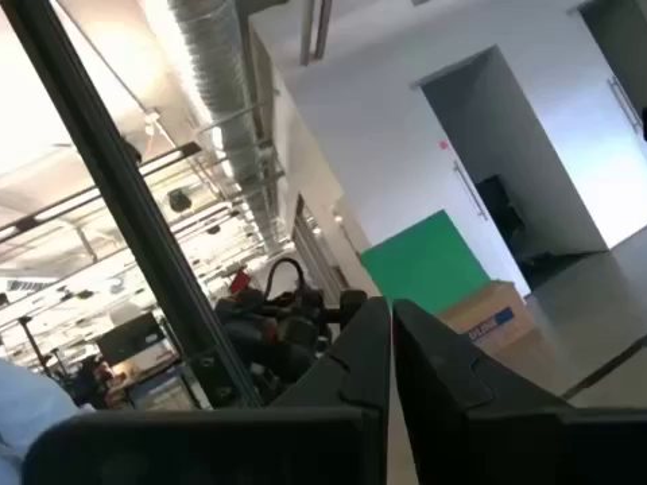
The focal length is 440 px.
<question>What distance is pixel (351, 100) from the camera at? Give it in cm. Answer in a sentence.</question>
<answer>From where the picture was taken, pixel (351, 100) is about 315.7 cm away.</answer>
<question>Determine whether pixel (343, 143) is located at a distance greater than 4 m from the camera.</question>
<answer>No</answer>
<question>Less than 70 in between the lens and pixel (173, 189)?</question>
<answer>No</answer>
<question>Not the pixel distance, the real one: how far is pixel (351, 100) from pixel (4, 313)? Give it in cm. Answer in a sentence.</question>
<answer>Pixel (351, 100) and pixel (4, 313) are 369.9 cm apart.</answer>
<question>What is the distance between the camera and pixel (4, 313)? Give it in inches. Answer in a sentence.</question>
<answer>Pixel (4, 313) lies at roughly 166.5 in from the camera.</answer>
